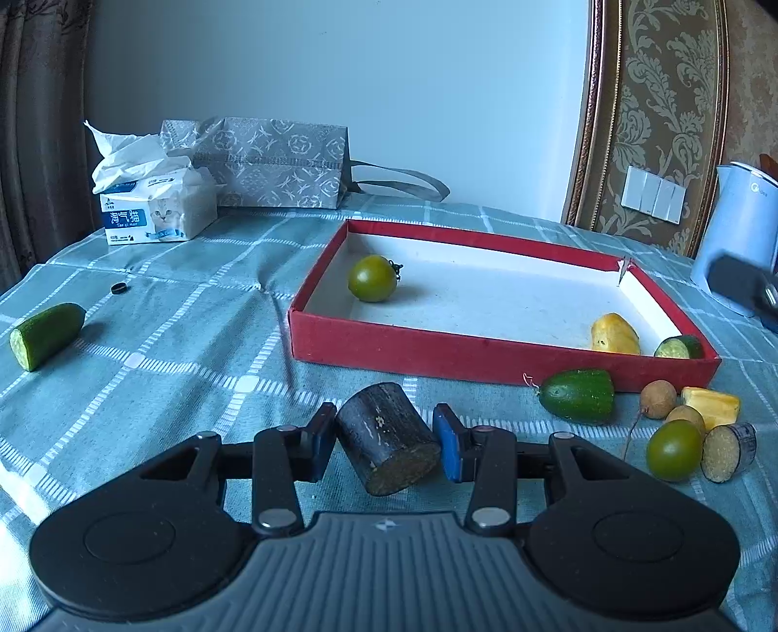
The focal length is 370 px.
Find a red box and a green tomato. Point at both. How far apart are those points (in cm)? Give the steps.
Red box: at (479, 306), depth ≈ 28.9 cm
Green tomato: at (374, 277), depth ≈ 26.2 cm
Offset across the image ≈ 8.7 cm
Depth offset = 28.9 − 26.2 = 2.7 cm
Total distance = √(offset across the image² + depth offset²) = √(8.7² + 2.7²) = 9.1 cm
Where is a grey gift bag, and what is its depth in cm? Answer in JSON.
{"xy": [266, 161], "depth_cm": 44.7}
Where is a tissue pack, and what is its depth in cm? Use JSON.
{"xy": [168, 207], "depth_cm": 34.0}
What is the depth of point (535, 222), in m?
0.556
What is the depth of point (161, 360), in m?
0.201
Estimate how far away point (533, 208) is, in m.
0.716
